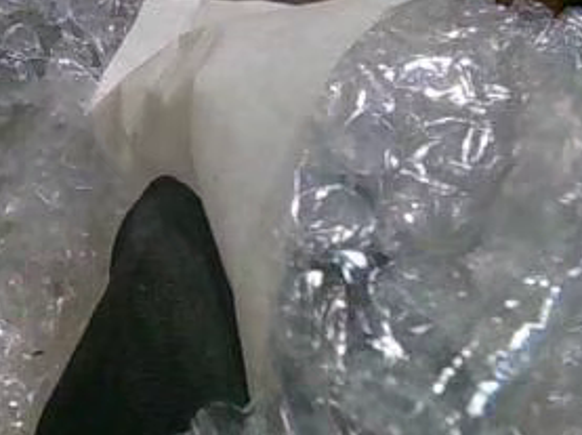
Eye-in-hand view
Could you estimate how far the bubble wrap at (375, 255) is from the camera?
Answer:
about 67 millimetres
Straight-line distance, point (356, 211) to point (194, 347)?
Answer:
about 16 millimetres
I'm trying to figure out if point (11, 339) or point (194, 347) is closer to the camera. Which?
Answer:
point (194, 347)
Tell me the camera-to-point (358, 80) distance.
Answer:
about 71 millimetres
